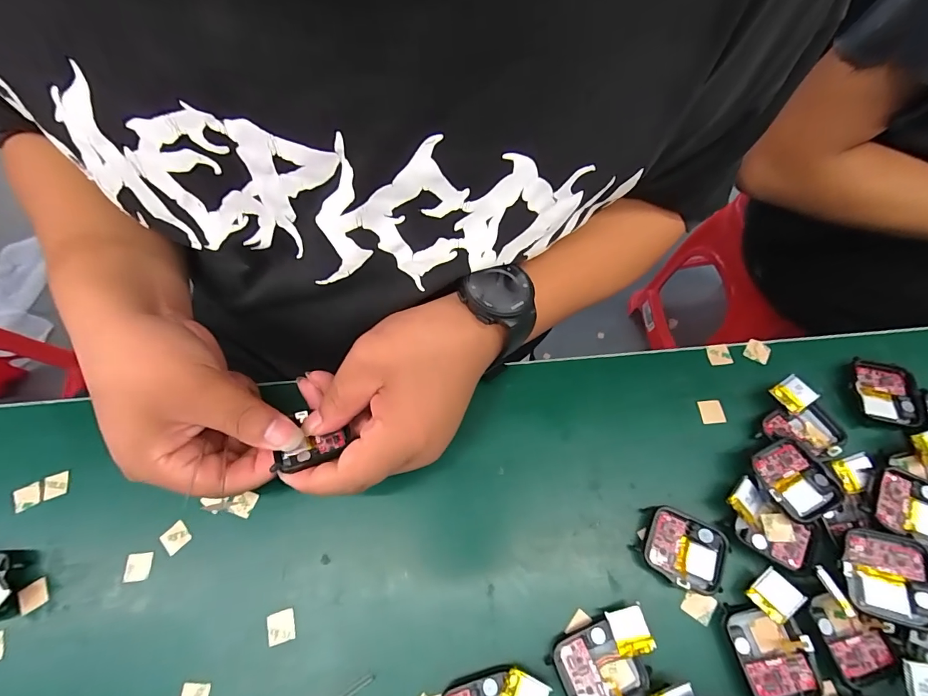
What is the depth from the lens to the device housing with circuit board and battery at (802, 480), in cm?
24.8
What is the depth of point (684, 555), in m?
0.23
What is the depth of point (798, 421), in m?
0.26
